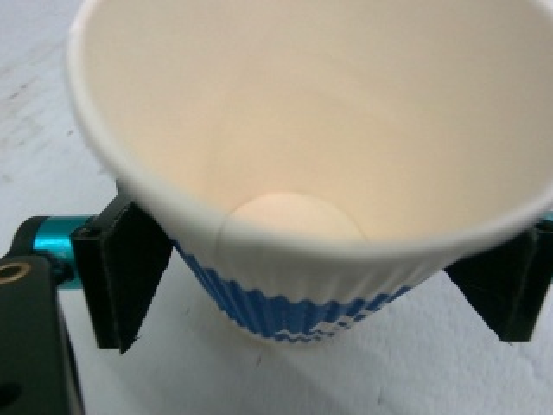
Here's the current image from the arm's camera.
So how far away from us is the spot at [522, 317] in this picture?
0.083 m

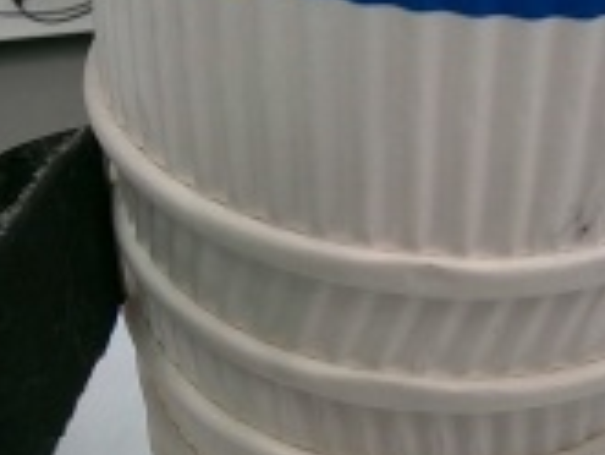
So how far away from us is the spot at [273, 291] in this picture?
0.073 m

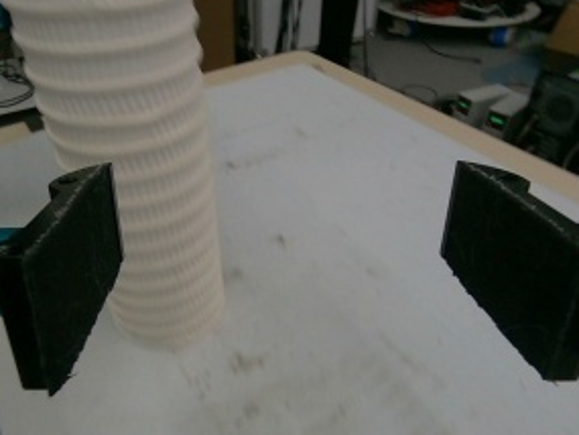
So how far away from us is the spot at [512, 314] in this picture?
0.094 m

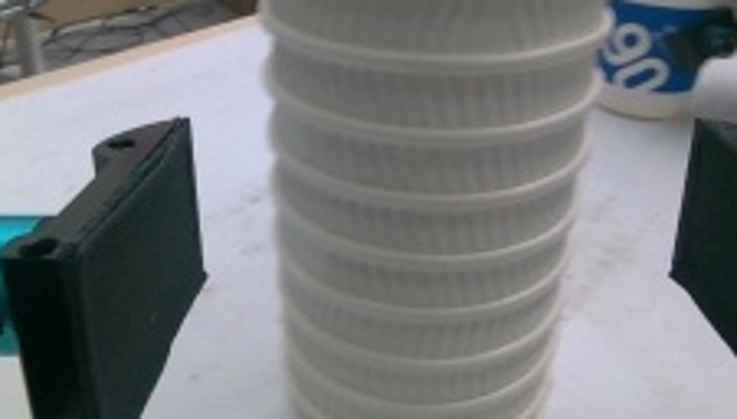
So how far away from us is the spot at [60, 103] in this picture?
0.442 m

